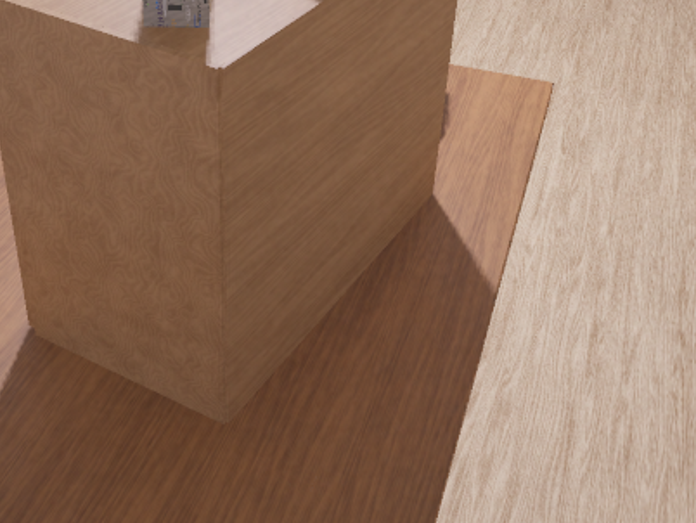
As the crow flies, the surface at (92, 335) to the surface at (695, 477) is 147.9 centimeters.
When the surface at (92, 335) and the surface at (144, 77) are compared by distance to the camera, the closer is the surface at (144, 77).
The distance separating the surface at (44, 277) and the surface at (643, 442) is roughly 151.2 centimeters.
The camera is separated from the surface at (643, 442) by 222.0 centimeters.
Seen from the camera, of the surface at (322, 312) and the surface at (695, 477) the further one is the surface at (695, 477).
